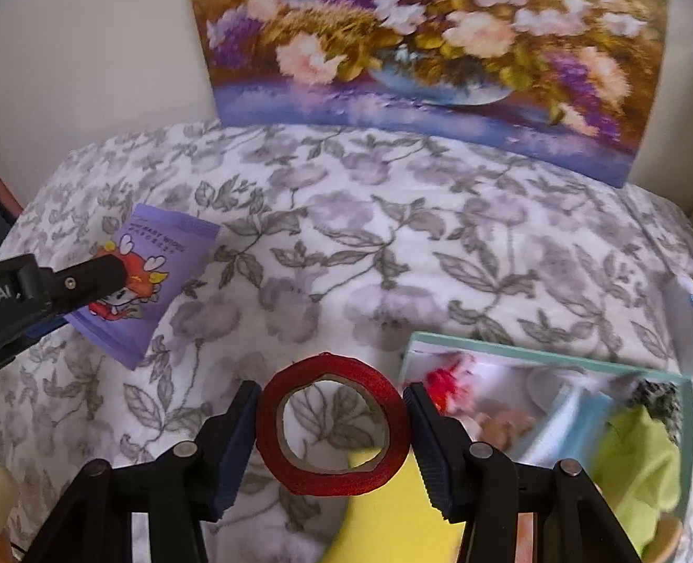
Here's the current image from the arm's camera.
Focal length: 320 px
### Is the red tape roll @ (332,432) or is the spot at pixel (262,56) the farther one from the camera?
spot at pixel (262,56)

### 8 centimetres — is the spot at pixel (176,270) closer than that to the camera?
no

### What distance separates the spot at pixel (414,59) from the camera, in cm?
30.1

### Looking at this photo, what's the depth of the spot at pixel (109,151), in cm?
46.4

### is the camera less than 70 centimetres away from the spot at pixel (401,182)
yes

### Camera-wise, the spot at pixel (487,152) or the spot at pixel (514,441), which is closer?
spot at pixel (514,441)

